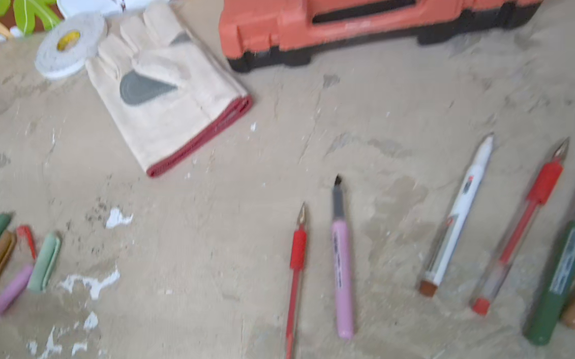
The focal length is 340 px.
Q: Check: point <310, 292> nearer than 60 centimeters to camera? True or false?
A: true
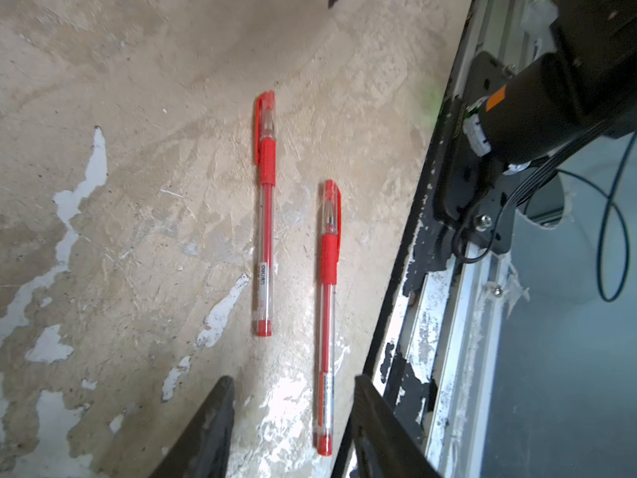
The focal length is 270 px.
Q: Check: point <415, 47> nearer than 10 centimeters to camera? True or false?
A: false
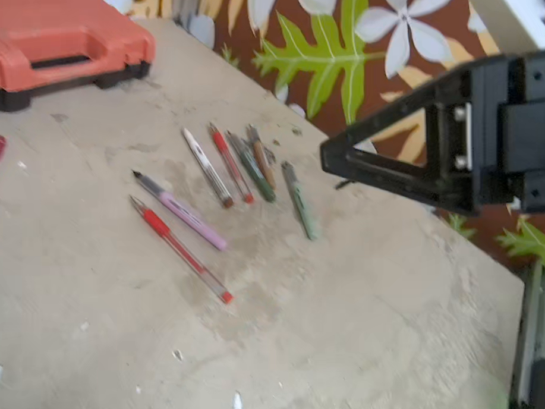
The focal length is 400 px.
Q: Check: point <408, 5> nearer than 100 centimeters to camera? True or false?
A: true
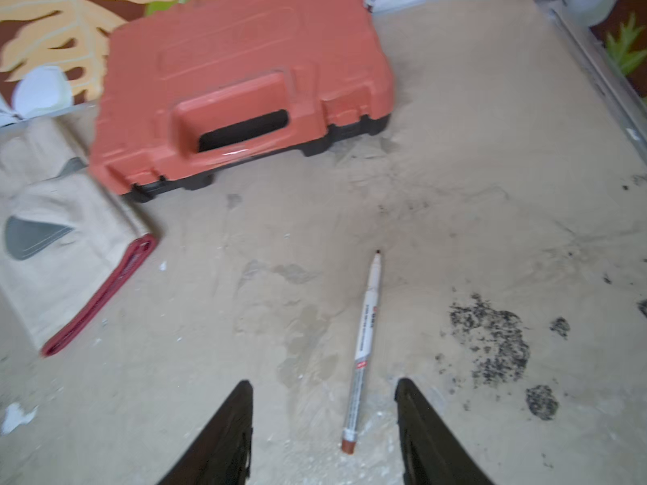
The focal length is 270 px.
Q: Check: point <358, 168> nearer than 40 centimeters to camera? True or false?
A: true
